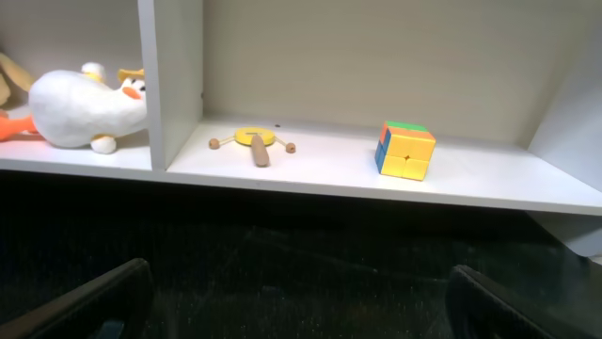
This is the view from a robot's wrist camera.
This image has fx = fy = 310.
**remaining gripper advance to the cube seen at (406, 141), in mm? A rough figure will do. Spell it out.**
Two hundred twenty-seven millimetres

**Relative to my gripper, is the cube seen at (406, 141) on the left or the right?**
Right

